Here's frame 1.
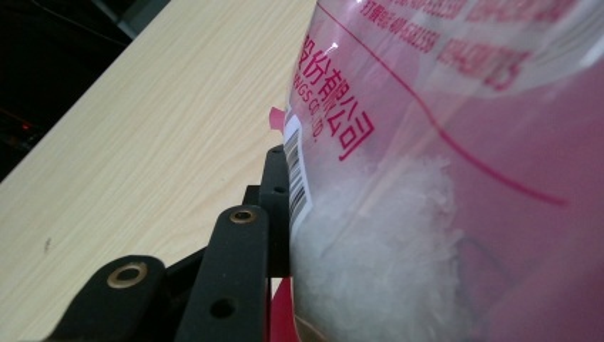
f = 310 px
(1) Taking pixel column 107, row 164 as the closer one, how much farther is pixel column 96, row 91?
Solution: Just about 4.3 inches.
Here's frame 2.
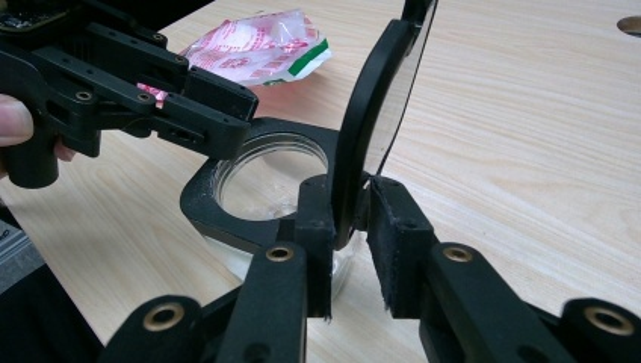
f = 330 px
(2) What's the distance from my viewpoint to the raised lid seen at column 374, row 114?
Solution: Approximately 2.9 inches.
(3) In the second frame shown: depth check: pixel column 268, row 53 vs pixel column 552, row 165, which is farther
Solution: I'd go with pixel column 268, row 53.
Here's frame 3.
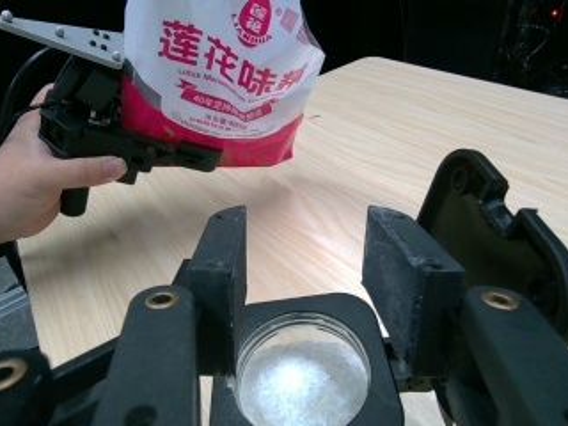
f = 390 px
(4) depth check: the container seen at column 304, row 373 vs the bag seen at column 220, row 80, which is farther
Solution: The bag sits farther back.
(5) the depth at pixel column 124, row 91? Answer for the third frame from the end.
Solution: It's 14.2 inches away.
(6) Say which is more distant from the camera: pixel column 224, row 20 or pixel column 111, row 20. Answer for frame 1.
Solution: Pixel column 111, row 20, by depth.
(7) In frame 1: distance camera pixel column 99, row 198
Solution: Its depth is about 10.8 inches.
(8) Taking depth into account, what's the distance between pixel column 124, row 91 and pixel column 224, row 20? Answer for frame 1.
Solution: approx 5.8 inches
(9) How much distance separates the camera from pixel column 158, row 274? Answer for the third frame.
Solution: Pixel column 158, row 274 sits about 12.9 inches away.
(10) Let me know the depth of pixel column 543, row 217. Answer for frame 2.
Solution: Somewhere near 8.4 inches.
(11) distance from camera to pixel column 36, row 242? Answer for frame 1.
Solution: Its depth is about 11.5 inches.
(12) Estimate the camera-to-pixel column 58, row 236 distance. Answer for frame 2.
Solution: 10.2 inches from the camera.
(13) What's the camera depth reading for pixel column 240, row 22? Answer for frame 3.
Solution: I'd estimate 8.9 inches.
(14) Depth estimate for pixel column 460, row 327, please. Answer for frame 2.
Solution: Roughly 2.2 inches.
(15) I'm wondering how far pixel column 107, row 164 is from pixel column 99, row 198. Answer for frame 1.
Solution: roughly 1.5 inches
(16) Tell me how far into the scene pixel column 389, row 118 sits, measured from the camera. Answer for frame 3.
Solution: Roughly 19.3 inches.
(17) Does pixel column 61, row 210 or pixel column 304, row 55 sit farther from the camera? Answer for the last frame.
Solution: Pixel column 61, row 210 is more distant.
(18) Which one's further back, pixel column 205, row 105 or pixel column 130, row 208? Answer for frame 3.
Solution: Pixel column 130, row 208 lies farther out.
